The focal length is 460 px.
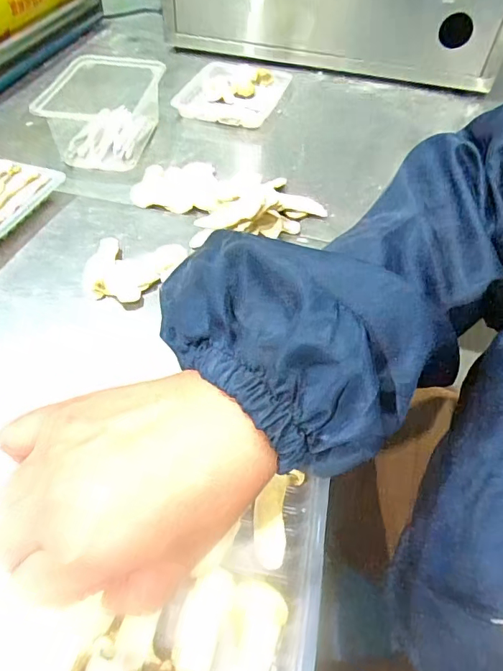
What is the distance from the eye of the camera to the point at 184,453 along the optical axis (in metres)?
0.191

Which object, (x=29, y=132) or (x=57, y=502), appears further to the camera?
(x=29, y=132)

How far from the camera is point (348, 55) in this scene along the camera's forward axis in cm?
76.3

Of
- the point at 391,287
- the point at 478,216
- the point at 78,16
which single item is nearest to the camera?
the point at 391,287

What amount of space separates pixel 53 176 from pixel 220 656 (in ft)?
1.492

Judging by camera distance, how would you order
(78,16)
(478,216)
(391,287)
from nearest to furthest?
1. (391,287)
2. (478,216)
3. (78,16)

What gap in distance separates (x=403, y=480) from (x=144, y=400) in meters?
0.225

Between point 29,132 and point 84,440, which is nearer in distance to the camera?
point 84,440

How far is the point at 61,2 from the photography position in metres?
0.814

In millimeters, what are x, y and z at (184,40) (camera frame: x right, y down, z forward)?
(-112, -492, 771)

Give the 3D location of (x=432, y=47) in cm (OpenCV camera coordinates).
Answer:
(27.4, -43.5, 69.7)

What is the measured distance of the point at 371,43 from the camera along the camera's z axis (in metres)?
0.735

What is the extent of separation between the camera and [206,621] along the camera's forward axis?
0.245m

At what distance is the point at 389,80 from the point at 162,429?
0.753 metres

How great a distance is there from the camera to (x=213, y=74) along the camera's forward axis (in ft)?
2.255

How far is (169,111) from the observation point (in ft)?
2.148

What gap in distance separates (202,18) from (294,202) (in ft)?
1.491

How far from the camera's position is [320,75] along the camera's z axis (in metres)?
0.754

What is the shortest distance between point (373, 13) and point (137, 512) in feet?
2.531

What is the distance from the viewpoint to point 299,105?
67.3cm

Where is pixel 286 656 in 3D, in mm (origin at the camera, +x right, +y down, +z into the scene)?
(18, 165, 237)

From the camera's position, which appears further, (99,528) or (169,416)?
(169,416)

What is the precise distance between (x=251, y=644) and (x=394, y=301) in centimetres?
19.3
